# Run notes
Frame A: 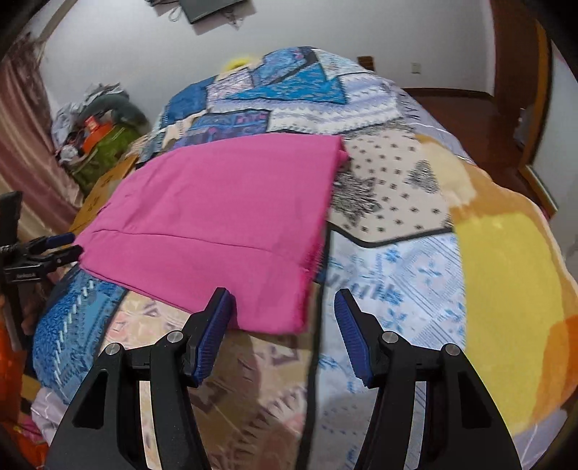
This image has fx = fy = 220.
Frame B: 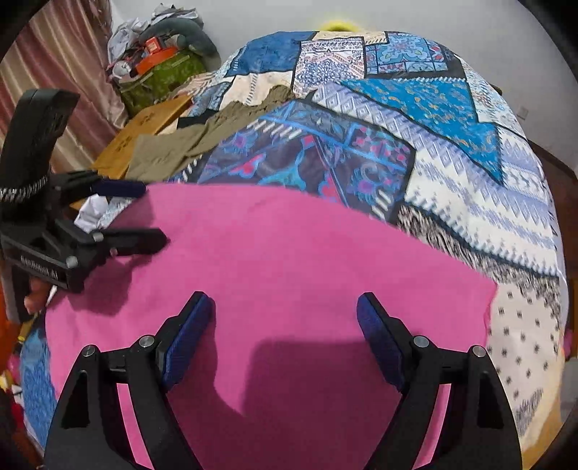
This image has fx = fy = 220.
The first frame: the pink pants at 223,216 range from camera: 16.5 cm.
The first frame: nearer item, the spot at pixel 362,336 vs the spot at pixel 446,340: The spot at pixel 362,336.
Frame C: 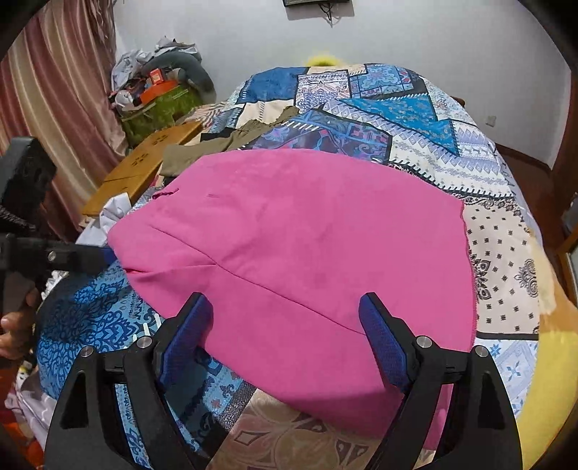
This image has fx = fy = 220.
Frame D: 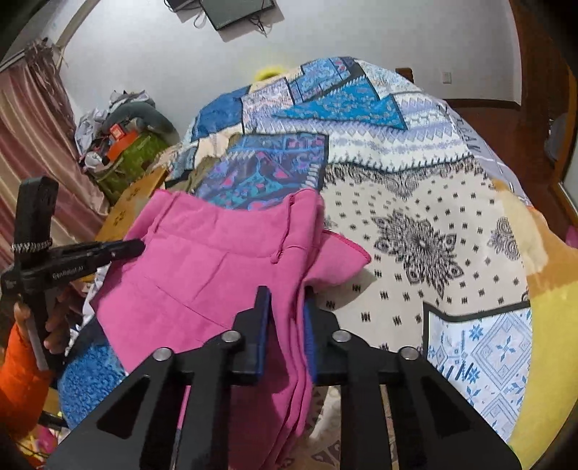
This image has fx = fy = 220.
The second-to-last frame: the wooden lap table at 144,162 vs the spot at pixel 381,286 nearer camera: The spot at pixel 381,286.
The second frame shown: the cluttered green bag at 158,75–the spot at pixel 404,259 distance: 160.4 cm.
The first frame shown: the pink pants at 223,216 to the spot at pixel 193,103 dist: 73.4 cm.
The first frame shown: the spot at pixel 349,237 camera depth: 19.2 cm.
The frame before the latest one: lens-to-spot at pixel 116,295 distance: 12.8 cm.
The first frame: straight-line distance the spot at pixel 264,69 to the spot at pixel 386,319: 77.5 cm.
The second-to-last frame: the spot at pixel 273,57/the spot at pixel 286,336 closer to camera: The spot at pixel 286,336.
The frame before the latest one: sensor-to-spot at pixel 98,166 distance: 119.8 cm.
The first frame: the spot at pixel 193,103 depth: 65.3 cm.
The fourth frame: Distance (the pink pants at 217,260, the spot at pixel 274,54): 151.2 cm.
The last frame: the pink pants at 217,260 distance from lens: 17.0 cm.
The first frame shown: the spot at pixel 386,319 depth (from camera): 15.1 cm.
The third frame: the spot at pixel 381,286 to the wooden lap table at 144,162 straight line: 80.8 cm.
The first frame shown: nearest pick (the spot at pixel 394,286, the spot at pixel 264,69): The spot at pixel 394,286.
